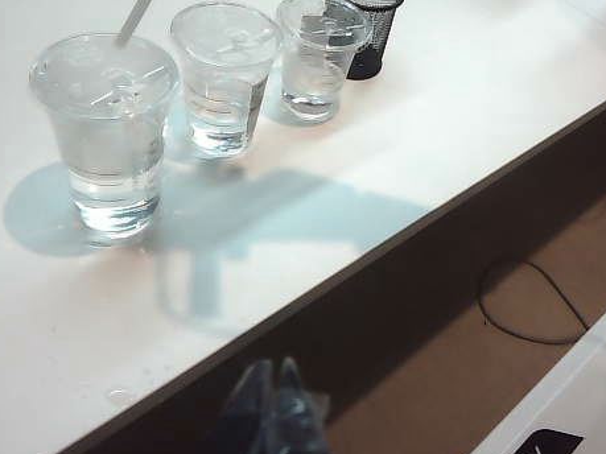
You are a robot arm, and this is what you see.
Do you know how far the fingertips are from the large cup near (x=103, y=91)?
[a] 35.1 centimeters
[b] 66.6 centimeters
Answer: [a] 35.1 centimeters
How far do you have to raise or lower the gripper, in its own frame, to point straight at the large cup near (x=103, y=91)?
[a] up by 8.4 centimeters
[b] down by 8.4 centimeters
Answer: [b] down by 8.4 centimeters
